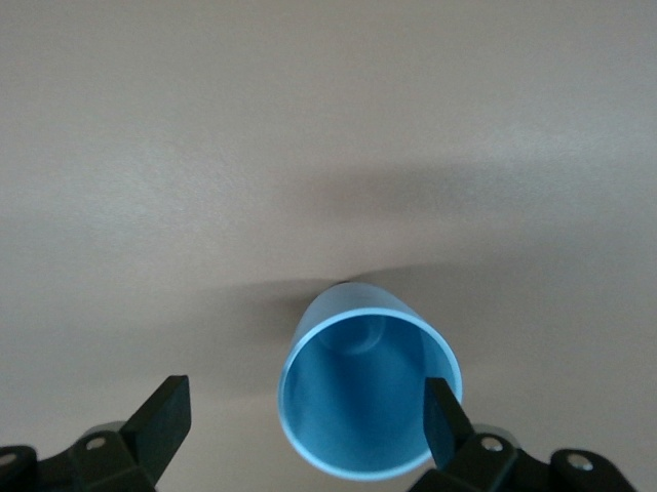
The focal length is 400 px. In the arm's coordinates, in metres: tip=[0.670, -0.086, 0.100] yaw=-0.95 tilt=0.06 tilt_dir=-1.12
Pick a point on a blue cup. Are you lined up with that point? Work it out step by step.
Blue cup: at (363, 353)
Going straight down, the gripper lands at: (307, 357)
Gap right in the image ~ 0.036 m
Gap up in the image ~ -0.013 m
Image right, in the arm's axes = (cos(yaw), sin(yaw)) = (cos(-0.95), sin(-0.95)) = (0.582, -0.813)
Image up, in the arm's axes = (-sin(yaw), cos(yaw)) = (0.813, 0.582)
Move = gap right * image right + gap up * image up = 0.036 * (0.582, -0.813) + (-0.013) * (0.813, 0.582) = (0.010, -0.037) m
New position = tip + move = (0.670, -0.086) + (0.010, -0.037) = (0.680, -0.123) m
Distance to move = sqrt(0.010**2 + (-0.037)**2) = 0.038 m
Lined up (within 0.02 m)? 0.038 >= 0.02, so no
